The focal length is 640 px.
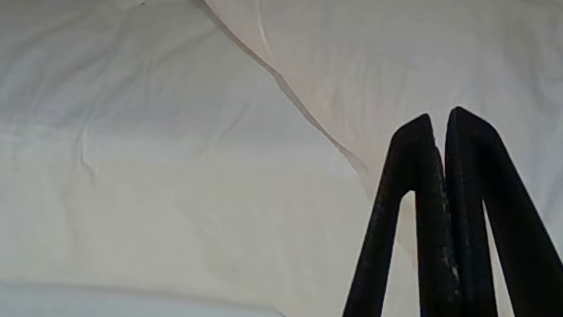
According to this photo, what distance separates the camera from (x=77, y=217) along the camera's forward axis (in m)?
0.601

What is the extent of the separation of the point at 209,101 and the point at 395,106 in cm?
17.2

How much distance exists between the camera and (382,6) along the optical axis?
45.0cm

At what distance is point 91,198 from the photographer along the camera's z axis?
0.578m

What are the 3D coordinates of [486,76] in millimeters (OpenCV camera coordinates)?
(134, -54, 405)

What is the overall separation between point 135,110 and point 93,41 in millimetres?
99

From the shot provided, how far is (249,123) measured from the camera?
1.677 ft

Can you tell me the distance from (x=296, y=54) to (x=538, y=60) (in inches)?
6.72

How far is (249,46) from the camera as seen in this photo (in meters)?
0.523

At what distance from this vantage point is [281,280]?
0.575 m

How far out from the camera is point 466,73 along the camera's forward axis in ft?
1.338

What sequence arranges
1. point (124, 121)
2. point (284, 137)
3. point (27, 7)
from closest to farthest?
1. point (284, 137)
2. point (124, 121)
3. point (27, 7)

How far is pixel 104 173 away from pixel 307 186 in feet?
0.567

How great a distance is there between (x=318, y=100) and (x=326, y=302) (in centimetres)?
20.2

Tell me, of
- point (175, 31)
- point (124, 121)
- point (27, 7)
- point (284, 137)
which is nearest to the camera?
point (284, 137)

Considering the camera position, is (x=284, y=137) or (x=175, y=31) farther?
(x=175, y=31)

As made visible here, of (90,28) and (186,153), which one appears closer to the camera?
(186,153)

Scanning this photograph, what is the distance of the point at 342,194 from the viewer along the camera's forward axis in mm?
484

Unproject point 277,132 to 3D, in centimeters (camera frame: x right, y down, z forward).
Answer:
(-0.2, -2.0, 50.2)

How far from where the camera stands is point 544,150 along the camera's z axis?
1.255 feet

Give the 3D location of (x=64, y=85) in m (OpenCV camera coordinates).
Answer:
(-0.178, -0.061, 0.570)

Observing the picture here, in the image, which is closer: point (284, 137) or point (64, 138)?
point (284, 137)

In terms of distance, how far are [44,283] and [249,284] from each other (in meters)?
0.223
